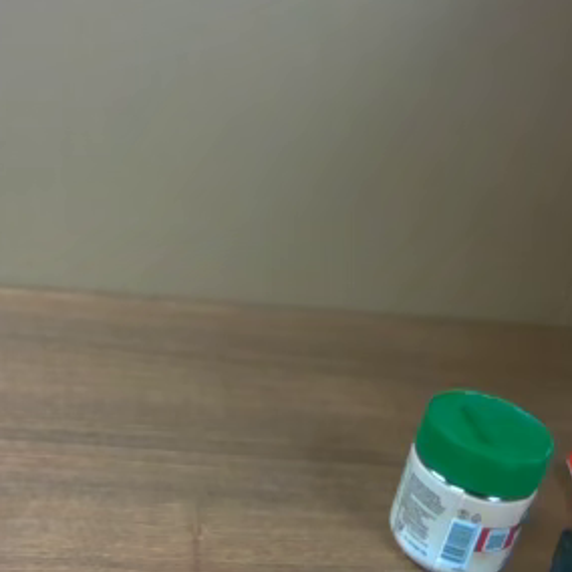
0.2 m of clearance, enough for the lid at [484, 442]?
yes
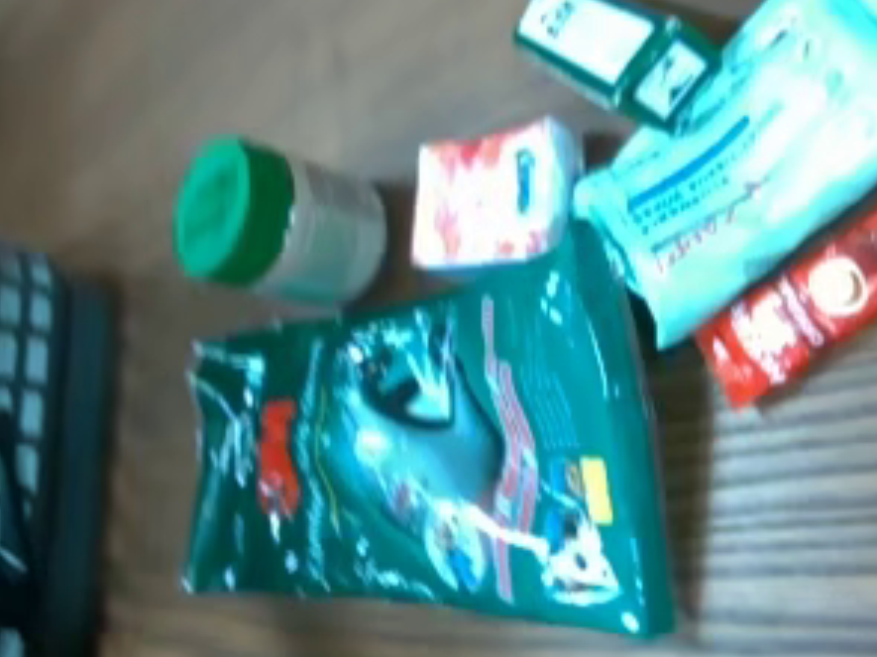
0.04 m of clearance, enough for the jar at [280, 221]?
no
